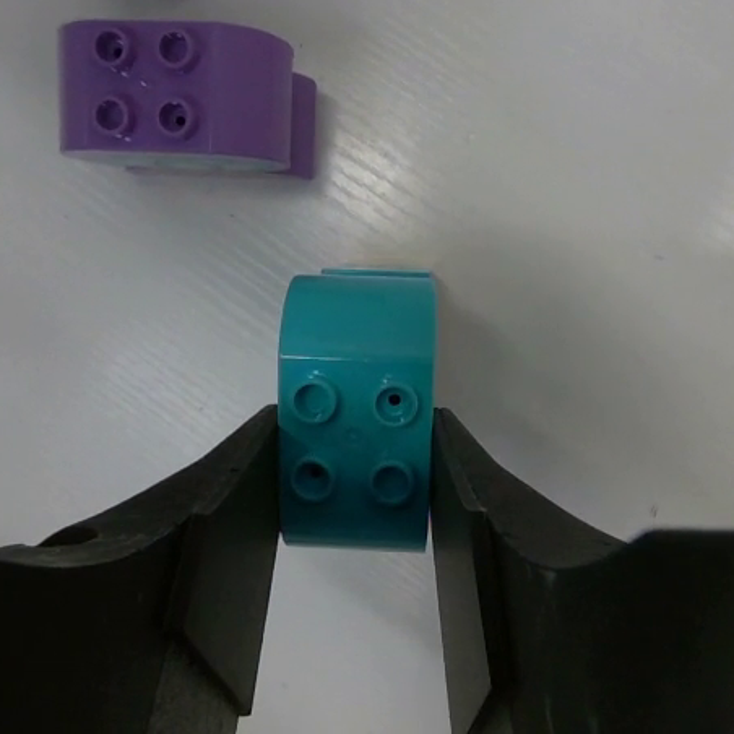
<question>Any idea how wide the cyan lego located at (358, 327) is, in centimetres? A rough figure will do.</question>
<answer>Around 3 centimetres.</answer>
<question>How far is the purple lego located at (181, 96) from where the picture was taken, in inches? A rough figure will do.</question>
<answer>Around 6 inches.</answer>
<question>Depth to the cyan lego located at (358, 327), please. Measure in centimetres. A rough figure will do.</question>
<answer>Around 13 centimetres.</answer>
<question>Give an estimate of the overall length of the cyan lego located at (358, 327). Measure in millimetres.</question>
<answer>Around 60 millimetres.</answer>
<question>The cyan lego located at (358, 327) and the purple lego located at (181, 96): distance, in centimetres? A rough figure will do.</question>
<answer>Around 8 centimetres.</answer>
